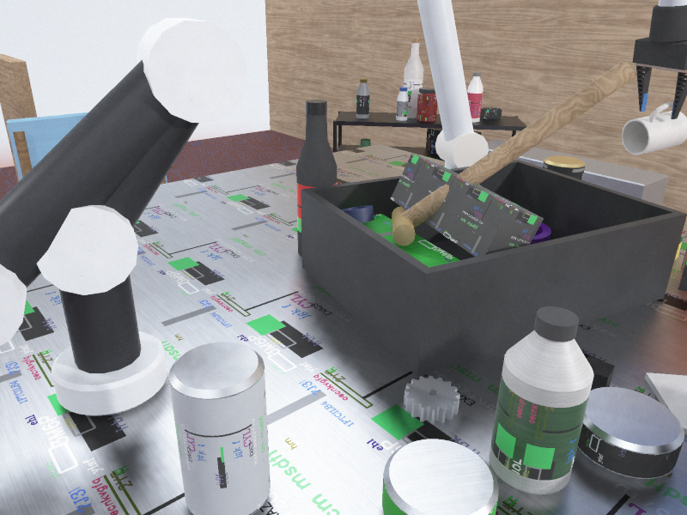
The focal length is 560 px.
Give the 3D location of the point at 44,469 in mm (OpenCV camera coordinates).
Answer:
(-248, 175, 466)

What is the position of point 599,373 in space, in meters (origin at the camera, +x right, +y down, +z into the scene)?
(0.253, 0.115, 0.555)

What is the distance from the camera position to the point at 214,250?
885 millimetres

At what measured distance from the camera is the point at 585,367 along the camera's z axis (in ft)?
1.378

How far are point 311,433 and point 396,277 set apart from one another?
181 mm

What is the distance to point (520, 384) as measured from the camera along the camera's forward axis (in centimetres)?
42.2

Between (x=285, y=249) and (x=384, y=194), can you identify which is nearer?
(x=384, y=194)

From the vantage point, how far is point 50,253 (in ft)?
1.498

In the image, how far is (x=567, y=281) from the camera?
64.7 centimetres

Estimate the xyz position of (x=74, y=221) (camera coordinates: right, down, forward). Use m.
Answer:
(-0.217, -0.029, 0.455)

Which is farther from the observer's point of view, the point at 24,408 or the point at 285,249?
the point at 285,249

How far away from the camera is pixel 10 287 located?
1.420 ft

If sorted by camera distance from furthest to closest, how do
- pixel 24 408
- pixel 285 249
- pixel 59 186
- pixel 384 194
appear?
pixel 285 249
pixel 384 194
pixel 24 408
pixel 59 186

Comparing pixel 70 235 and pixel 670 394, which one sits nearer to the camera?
pixel 70 235

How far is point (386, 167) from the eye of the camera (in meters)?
1.352

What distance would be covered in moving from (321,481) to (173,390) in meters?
0.155

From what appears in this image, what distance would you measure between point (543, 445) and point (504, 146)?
1.263 feet

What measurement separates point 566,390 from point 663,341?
0.330 meters

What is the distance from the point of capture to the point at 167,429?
1.679ft

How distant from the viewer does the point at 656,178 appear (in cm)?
166.3

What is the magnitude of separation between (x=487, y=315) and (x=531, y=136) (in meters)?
0.234

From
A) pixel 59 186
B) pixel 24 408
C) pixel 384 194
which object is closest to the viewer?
pixel 59 186

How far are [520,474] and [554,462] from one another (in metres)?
0.028
